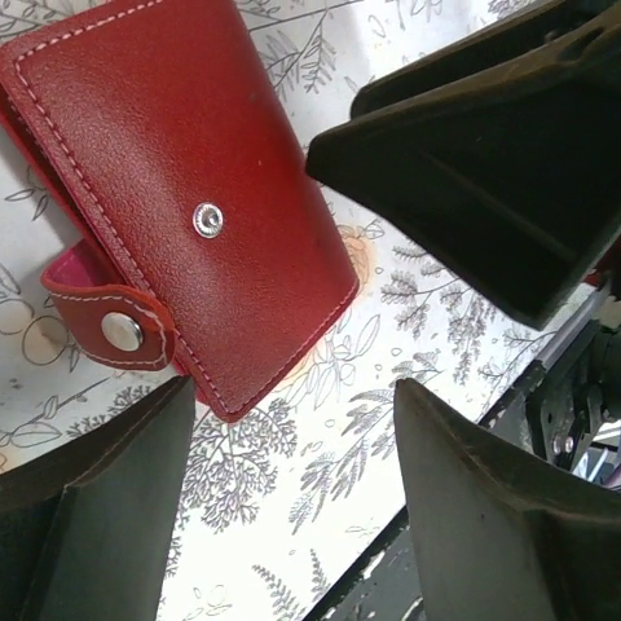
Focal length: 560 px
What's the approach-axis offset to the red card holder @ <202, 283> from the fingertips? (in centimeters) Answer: 1.7 centimeters
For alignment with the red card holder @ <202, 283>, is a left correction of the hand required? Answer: yes
